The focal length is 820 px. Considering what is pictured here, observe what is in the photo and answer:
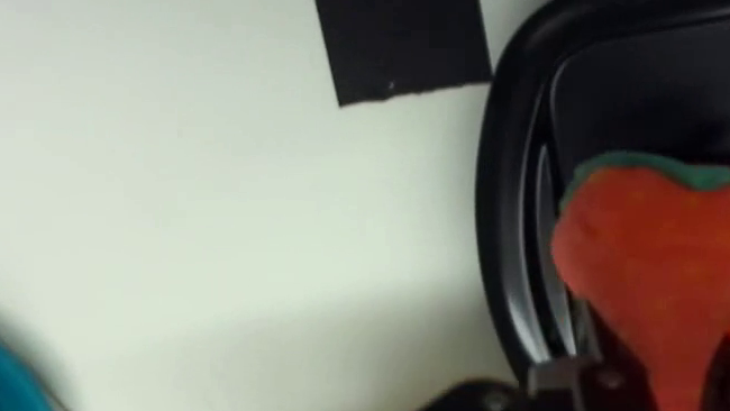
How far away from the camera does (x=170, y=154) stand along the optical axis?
0.291 metres

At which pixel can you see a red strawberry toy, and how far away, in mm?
(669, 243), 149 mm

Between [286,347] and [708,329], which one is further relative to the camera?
[286,347]

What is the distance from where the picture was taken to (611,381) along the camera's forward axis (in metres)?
0.122

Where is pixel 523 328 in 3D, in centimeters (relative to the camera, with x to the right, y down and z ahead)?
(4.8, 3.7, 24.6)

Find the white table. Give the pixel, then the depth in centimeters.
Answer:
(157, 170), 29.4 centimeters

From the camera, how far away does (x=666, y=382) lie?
0.442ft

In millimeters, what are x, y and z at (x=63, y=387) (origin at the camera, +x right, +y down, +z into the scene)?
(-112, 69, 328)

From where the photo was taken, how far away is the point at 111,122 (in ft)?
0.958

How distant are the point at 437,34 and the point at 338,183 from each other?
6.0 centimetres

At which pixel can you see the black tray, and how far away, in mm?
[686, 79], 242 mm

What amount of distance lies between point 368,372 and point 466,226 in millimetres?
67

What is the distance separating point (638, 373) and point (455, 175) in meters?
0.151

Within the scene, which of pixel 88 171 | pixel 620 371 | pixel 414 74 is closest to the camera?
pixel 620 371

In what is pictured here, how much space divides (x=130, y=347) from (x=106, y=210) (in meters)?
0.053

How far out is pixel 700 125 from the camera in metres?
0.245

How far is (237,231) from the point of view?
0.294m

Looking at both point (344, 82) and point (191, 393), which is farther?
point (191, 393)

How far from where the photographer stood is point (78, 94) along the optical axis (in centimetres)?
29.2

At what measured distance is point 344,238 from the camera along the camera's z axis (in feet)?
0.940
